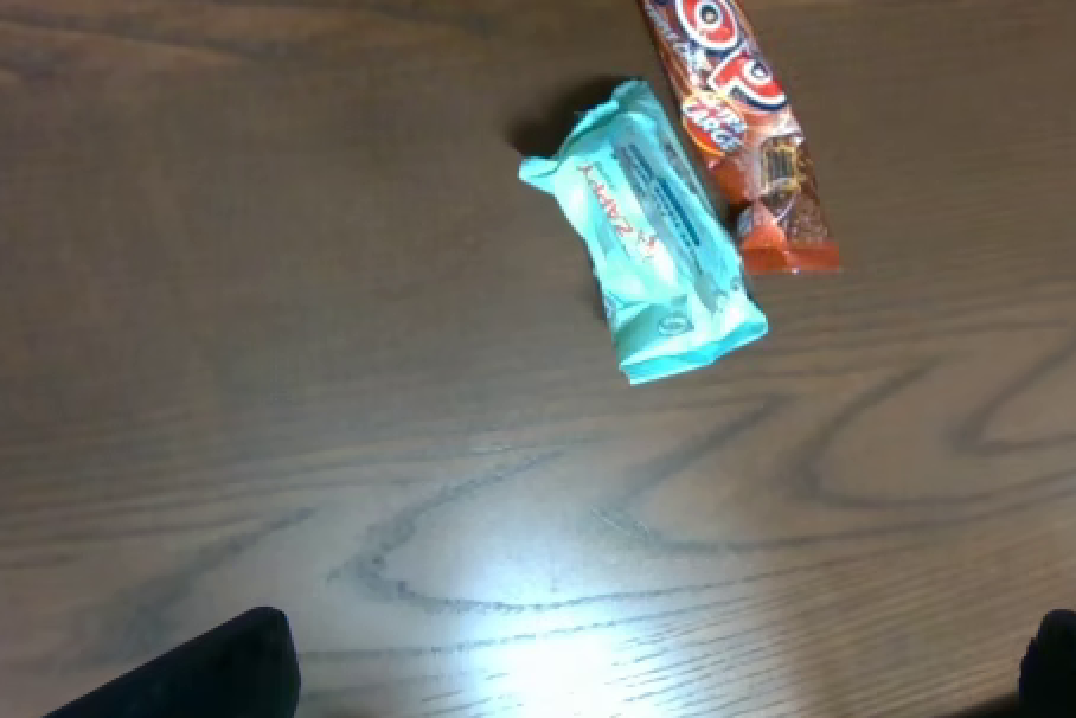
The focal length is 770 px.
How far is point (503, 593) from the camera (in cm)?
35.3
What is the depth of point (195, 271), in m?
0.306
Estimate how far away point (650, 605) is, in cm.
37.2
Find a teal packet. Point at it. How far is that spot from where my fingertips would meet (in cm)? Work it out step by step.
Where the fingertips would meet: at (648, 653), depth ≈ 9.5 cm
Teal packet: at (619, 178), depth ≈ 30.2 cm
Ahead = object depth - fingertip depth = 30.2 - 9.5 = 20.7 cm
Right of the fingertips ≈ -1.3 cm
Down from the fingertips ≈ -11.3 cm
Straight-line distance = √(ahead² + right² + down²) = √(20.7² + (-1.3)² + (-11.3)²) = 23.6 cm
